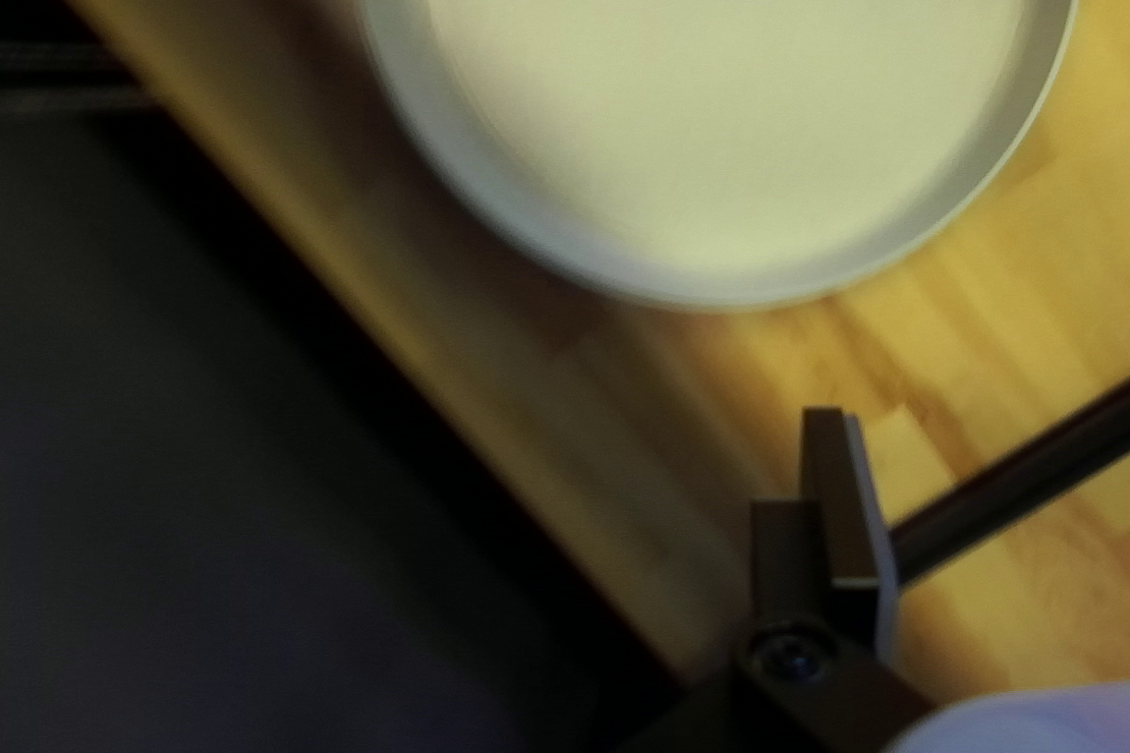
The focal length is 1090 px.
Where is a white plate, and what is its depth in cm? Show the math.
Location: (714, 73)
Edges: (391, 95), (1042, 95)
Size in the image = 1042 - 391 = 651 px
Actual size ≈ 21.4 cm
Depth = focal length * actual size / size in the image = 1090 * 21.4 / 651 = 35.8 cm
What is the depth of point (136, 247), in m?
0.41
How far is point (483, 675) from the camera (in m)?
0.45
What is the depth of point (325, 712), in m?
0.39
